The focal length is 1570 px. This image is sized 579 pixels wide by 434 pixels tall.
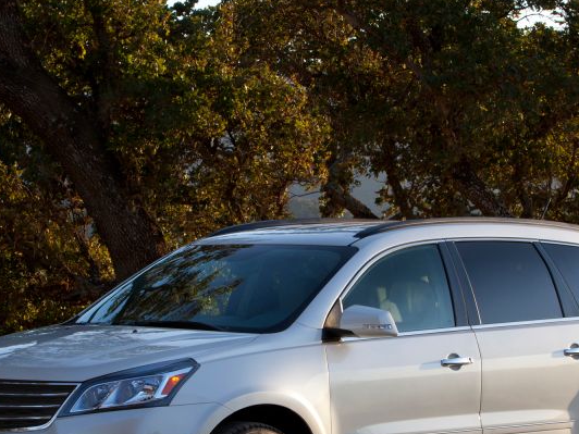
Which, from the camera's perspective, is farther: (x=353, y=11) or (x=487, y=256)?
(x=353, y=11)

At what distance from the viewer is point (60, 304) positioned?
820 inches

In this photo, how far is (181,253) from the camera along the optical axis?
960 cm

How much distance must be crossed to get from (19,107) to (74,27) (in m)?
1.31

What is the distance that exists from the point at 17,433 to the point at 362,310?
6.27 ft

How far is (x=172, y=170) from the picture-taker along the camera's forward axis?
19269 mm

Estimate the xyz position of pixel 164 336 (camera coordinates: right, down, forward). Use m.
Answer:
(-0.65, 0.63, 8.21)

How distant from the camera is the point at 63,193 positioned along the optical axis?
65.9ft

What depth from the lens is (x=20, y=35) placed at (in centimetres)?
1957

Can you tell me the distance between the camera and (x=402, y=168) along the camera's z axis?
2365 cm

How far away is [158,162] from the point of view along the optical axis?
764 inches

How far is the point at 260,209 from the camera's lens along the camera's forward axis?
19354 mm

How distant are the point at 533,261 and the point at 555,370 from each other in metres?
0.72

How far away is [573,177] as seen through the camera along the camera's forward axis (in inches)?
914

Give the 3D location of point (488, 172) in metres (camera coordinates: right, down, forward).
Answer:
(2.93, -0.66, 23.35)

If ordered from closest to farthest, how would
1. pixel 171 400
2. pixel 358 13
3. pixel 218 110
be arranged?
pixel 171 400, pixel 218 110, pixel 358 13

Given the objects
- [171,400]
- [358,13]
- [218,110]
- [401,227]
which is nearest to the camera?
[171,400]

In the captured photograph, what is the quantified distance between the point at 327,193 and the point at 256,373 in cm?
1618

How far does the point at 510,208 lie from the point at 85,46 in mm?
7263

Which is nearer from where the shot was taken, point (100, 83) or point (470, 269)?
point (470, 269)

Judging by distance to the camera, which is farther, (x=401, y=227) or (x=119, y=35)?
(x=119, y=35)

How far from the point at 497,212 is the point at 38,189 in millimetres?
6802

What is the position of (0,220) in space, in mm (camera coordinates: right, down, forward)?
(-3539, 40, 19207)
